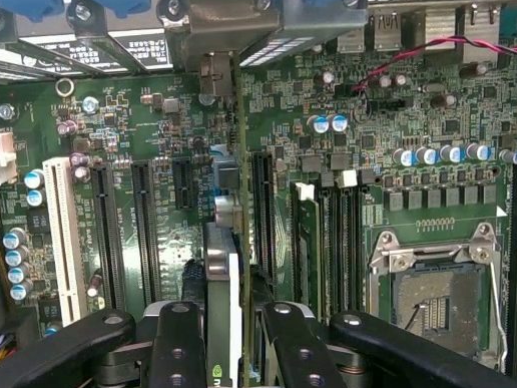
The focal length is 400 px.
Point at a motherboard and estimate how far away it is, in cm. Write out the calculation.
Location: (380, 206)
Edge pixels: (19, 173), (512, 211)
Apparent size = sqrt((512 - 19)^2 + (211 - 173)^2) = 494 px
Actual size ≈ 26.7 cm
Distance from the camera = focal length * actual size / apparent size = 400 * 26.7 / 494 = 21.6 cm
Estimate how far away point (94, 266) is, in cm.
20.7
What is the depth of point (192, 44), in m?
0.10
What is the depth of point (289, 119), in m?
0.20
